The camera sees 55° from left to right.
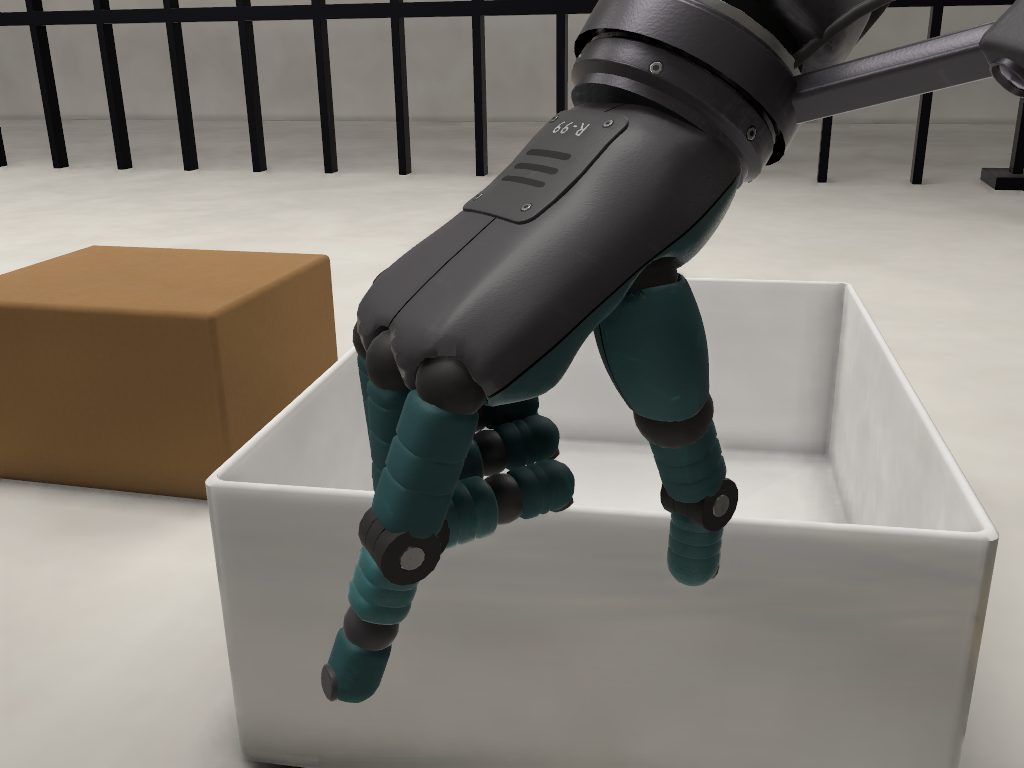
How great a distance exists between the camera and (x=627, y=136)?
0.242 m

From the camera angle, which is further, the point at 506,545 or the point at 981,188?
the point at 981,188

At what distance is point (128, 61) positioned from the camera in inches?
247.26

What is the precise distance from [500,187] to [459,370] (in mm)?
60

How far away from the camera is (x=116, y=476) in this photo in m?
1.107

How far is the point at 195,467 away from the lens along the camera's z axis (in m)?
1.076

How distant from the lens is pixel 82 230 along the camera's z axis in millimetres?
2674

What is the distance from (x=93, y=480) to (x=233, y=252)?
35.3 cm

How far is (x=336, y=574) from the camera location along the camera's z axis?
627 millimetres

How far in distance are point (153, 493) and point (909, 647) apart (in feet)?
2.727

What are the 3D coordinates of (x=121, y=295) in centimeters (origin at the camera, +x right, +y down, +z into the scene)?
(-43.4, -9.8, 108.5)

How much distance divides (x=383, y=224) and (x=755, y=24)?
2.504 metres

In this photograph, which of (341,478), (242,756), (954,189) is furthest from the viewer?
(954,189)

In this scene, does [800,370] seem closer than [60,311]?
No

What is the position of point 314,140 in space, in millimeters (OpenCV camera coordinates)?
(-997, -1229, 4930)

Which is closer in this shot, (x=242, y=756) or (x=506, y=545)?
(x=506, y=545)

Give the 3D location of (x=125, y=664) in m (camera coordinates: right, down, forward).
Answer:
(-0.320, 0.232, 0.809)

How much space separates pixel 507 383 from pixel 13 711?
702 mm

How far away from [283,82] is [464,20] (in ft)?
4.045

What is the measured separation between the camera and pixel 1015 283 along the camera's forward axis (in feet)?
6.445

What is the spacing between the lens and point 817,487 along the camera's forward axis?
3.556ft

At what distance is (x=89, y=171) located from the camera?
388.9 cm

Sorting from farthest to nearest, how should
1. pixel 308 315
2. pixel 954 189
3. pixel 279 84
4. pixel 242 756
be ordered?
1. pixel 279 84
2. pixel 954 189
3. pixel 308 315
4. pixel 242 756
